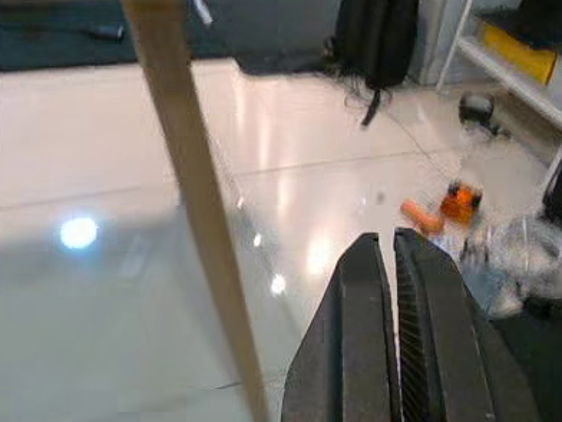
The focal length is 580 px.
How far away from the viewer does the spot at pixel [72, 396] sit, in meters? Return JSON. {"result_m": 0.896}
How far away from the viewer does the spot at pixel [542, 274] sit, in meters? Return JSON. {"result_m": 1.127}
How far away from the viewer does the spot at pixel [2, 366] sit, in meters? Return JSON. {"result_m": 0.924}
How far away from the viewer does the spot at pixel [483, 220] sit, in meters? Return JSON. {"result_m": 1.275}
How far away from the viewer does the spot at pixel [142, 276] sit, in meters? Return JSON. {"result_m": 1.072}
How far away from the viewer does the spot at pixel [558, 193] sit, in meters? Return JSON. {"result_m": 1.253}
